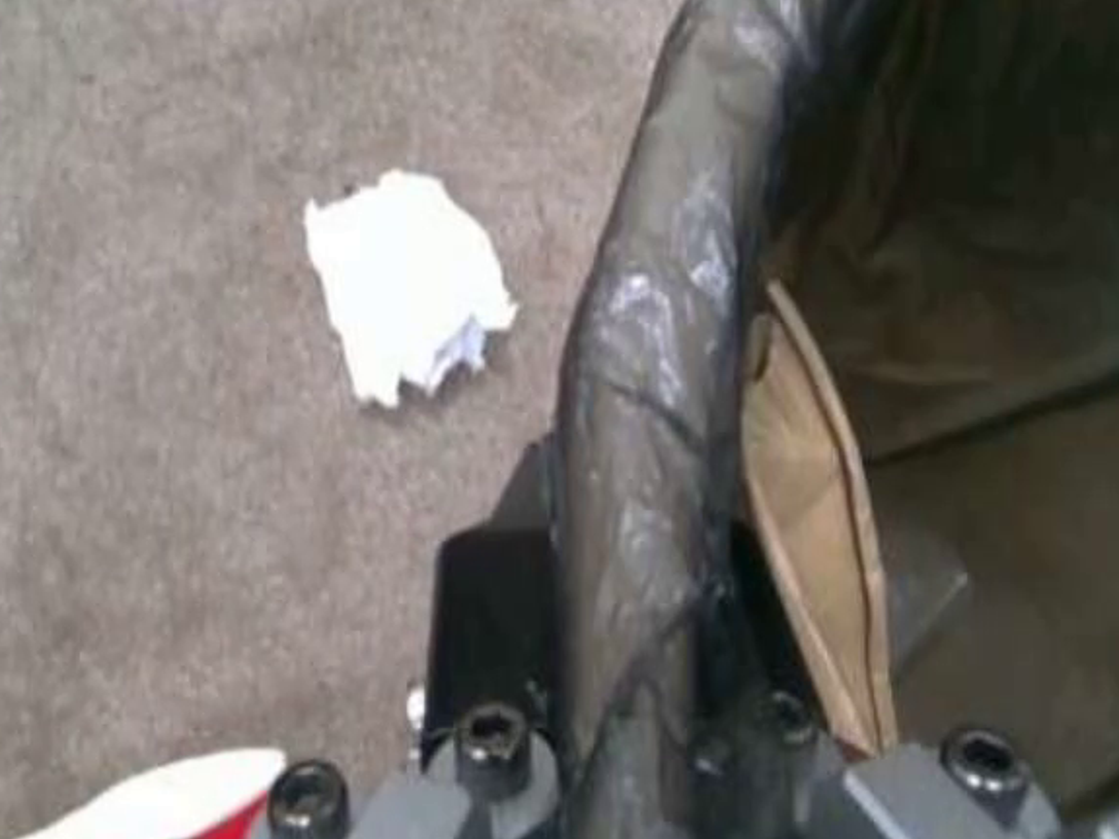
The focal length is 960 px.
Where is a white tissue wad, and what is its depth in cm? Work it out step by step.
Pixel: (405, 265)
Opposite edges: (371, 187), (445, 377)
Span in pixels = √((445 − 371)² + (377 − 187)²) = 204 px
Actual span ≈ 10.6 cm
Distance from the camera = focal length × actual span / span in pixels = 960 × 10.6 / 204 = 49.9 cm
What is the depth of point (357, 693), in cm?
43.5
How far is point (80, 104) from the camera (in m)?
0.533
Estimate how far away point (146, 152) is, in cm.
52.8
